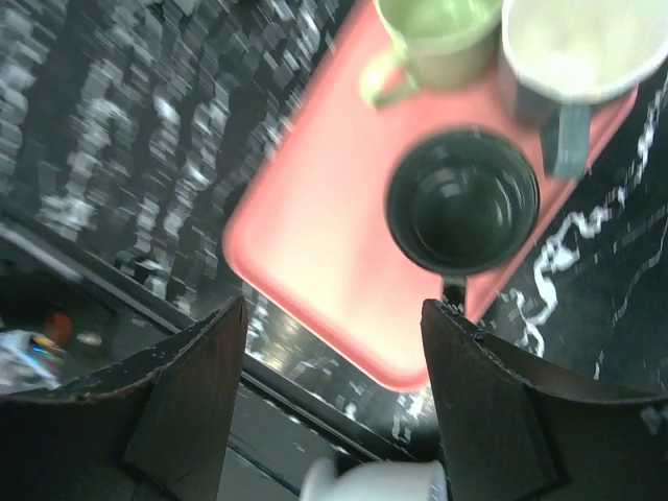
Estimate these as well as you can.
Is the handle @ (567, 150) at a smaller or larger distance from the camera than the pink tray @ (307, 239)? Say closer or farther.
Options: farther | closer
closer
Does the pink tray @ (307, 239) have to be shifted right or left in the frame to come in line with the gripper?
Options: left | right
right
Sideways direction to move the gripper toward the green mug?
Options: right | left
right
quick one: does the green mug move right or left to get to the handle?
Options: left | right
right
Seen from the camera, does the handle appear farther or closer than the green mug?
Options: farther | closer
closer
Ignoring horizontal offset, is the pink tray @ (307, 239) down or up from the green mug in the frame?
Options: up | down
down
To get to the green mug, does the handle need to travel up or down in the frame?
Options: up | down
up
